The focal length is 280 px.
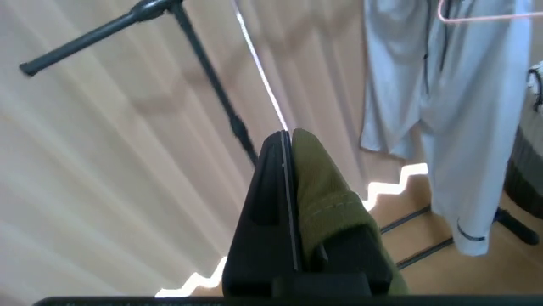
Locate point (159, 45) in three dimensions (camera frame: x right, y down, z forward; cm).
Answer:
(-29.1, -28.3, 72.7)

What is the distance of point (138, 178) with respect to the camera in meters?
0.928

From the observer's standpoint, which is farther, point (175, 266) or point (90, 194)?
point (175, 266)

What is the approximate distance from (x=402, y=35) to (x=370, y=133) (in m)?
0.413

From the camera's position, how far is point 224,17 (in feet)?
2.328

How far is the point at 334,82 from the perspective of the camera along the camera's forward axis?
2.982 ft

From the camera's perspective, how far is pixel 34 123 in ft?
2.378

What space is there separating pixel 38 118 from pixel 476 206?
1.173 m

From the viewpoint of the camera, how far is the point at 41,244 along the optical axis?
3.098 ft

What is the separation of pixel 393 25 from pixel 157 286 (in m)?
1.395

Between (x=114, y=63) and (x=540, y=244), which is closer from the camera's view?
(x=114, y=63)

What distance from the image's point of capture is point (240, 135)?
639 millimetres

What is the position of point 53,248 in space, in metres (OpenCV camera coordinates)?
(-0.771, 0.343, 0.972)

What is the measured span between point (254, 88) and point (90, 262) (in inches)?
36.57

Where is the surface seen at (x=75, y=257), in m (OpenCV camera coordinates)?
(-0.727, 0.394, 1.026)

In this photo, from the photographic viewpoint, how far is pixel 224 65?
0.781 metres

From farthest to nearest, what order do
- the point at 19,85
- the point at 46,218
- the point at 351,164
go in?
the point at 351,164 → the point at 46,218 → the point at 19,85

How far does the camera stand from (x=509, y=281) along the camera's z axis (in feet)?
3.041

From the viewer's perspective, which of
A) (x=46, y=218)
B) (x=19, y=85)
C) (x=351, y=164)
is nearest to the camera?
(x=19, y=85)

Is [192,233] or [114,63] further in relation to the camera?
[192,233]

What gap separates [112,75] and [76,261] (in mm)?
764

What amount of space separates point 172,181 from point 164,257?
415 mm

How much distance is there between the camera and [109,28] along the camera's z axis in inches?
19.39
